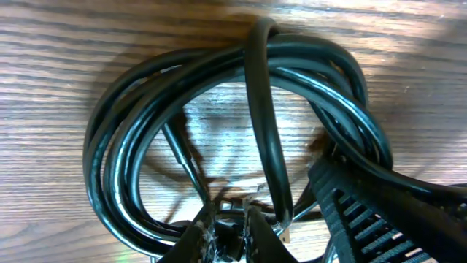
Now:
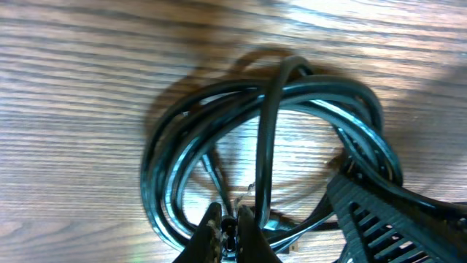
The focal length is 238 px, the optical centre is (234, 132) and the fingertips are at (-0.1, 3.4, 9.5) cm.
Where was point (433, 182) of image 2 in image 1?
[429, 162]
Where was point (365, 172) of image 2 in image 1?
[348, 153]
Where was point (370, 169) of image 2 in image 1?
[353, 151]
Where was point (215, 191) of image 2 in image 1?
[186, 183]
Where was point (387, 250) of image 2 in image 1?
[376, 242]
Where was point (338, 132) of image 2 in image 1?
[314, 108]
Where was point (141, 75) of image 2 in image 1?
[66, 44]
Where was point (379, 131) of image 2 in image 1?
[363, 105]
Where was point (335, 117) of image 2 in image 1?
[308, 90]
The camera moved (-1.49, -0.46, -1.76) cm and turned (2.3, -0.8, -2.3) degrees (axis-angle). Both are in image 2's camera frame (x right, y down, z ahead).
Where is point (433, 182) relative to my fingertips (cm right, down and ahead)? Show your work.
In image 1: (429, 162)
Lens distortion: small
Corrected for the turn = (429, 162) rotated by (-2.3, 0.8, 2.3) degrees = (434, 180)
Parallax in y = 180 - 182 = -2 px, too small to triangulate
Depth by eye: about 15.0 cm
Right of the camera: about 12.8 cm
Down from the camera: about 3.2 cm
Offset = (right, down, depth) - fingertips = (12.8, 3.2, 15.0) - (-0.1, 3.4, 9.5) = (12.9, -0.2, 5.5) cm
Would the fingertips close on that exact spot? no
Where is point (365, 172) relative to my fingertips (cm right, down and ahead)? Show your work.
In image 1: (348, 153)
Lens distortion: small, but the shift is too small to rely on once the turn is undone
Depth by eye: about 11.2 cm
Right of the camera = (x - centre x) * depth / focal length = (365 - 234) * 11.2 / 238 = 6.2 cm
Down from the camera = (y - centre y) * depth / focal length = (172 - 132) * 11.2 / 238 = 1.9 cm
Offset = (right, down, depth) - fingertips = (6.2, 1.9, 11.2) - (-0.1, 3.4, 9.5) = (6.3, -1.5, 1.7) cm
Would the fingertips close on that exact spot? no
